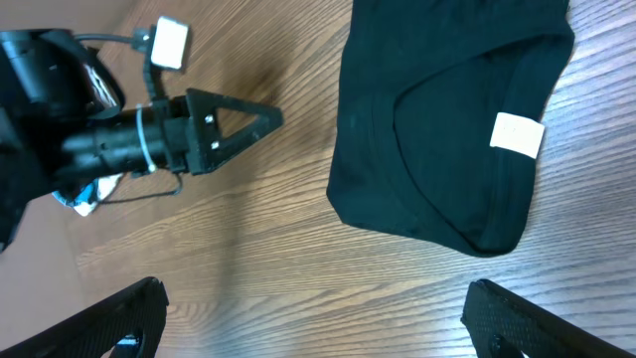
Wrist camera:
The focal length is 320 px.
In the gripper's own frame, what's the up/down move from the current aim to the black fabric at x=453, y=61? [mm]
up: 48
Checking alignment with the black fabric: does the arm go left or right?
right
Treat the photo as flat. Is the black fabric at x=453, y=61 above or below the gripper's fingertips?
above
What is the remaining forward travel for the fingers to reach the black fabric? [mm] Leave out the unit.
218
